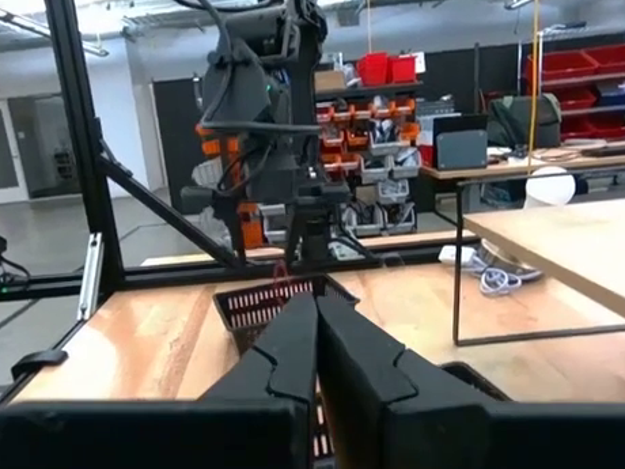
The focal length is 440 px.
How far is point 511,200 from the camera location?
2.753 meters

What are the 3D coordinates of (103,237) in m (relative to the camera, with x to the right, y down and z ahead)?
(-0.352, 0.004, 0.708)

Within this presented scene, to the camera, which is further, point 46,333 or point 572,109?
point 572,109

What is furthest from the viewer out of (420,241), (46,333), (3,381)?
(46,333)

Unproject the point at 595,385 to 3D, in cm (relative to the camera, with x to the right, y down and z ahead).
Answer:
(25.4, 13.6, 42.1)

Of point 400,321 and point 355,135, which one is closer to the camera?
point 400,321

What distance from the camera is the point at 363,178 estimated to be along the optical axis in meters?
2.249

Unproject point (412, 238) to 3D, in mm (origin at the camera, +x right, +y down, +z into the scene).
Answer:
(186, 8, 857)

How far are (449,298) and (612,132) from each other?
3850 millimetres

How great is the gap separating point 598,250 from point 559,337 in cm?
21.2

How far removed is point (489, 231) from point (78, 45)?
649mm

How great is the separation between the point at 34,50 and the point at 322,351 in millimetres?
5127

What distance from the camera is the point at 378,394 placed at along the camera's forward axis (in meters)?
0.062

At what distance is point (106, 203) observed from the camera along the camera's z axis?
2.308 feet

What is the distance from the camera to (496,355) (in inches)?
18.85

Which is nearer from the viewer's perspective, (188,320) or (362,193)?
(188,320)

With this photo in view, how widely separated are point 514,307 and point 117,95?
4.570 m

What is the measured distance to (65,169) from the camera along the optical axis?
4.300m

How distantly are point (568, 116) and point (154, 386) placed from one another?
4.129m

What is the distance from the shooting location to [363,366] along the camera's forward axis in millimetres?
69

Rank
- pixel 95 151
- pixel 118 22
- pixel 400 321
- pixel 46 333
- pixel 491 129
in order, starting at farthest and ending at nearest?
1. pixel 118 22
2. pixel 491 129
3. pixel 46 333
4. pixel 95 151
5. pixel 400 321

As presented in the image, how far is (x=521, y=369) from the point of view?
1.483ft

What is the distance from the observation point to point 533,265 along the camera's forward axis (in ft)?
1.126
